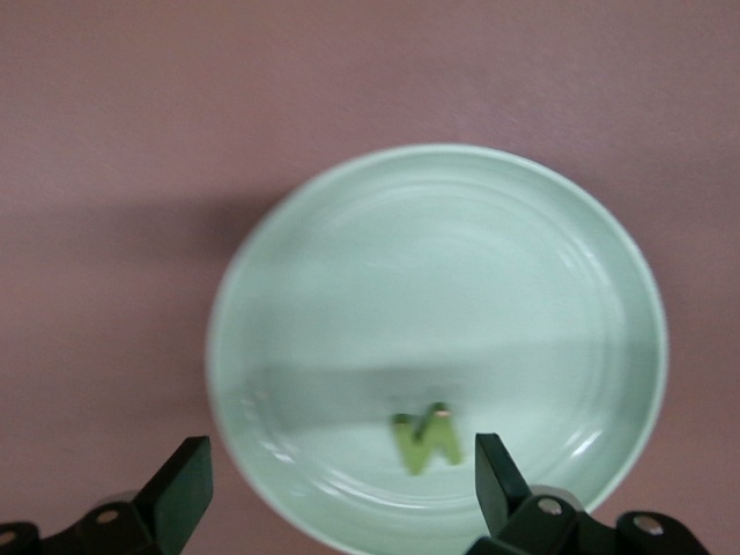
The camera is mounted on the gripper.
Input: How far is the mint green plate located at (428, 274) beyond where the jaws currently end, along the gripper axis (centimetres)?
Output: It's 5.2 cm.
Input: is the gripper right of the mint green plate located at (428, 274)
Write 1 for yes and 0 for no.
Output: 0
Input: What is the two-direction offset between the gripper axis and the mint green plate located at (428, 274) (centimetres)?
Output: It's 3.7 cm right and 5.6 cm up in the gripper's frame.
